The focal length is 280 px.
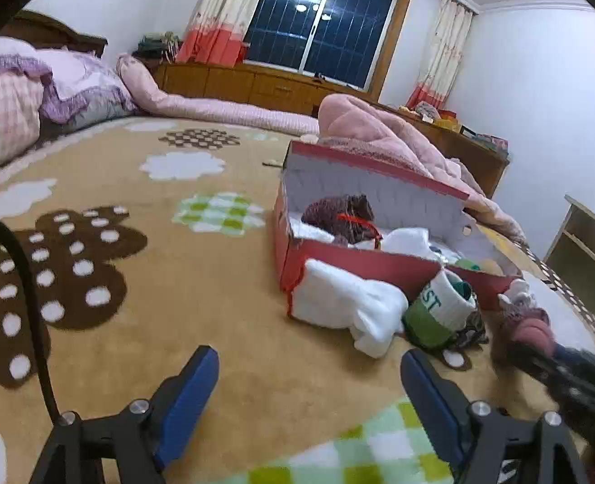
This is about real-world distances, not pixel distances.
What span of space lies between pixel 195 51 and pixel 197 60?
0.117m

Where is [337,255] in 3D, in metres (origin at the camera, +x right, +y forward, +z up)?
(0.029, 0.200, -0.010)

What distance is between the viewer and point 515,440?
0.144ft

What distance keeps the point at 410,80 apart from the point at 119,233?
9.878 ft

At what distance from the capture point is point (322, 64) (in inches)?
95.16

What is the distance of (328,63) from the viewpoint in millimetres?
2416

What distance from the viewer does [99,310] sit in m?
0.150

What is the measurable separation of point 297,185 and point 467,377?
278mm

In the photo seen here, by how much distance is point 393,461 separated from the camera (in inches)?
4.17

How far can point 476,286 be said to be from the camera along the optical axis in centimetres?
23.1

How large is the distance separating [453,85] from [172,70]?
272.4 centimetres

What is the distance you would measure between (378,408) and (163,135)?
756mm

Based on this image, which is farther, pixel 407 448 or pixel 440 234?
pixel 440 234

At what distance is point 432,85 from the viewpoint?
2.270 metres

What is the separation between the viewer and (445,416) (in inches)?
2.43

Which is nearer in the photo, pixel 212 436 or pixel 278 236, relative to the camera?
pixel 212 436

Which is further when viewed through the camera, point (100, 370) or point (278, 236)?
point (278, 236)

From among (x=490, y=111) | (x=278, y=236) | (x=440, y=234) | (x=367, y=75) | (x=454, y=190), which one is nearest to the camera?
(x=278, y=236)

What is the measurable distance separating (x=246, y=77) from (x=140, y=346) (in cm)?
233.8

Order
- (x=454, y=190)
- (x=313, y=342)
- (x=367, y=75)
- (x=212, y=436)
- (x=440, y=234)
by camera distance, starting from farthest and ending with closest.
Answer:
(x=367, y=75) > (x=440, y=234) > (x=454, y=190) > (x=313, y=342) > (x=212, y=436)

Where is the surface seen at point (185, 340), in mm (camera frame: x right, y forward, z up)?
(-69, 151, -58)

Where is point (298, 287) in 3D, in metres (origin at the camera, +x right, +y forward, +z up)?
(0.001, 0.181, -0.030)

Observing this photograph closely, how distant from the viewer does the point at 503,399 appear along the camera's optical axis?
15.2 cm
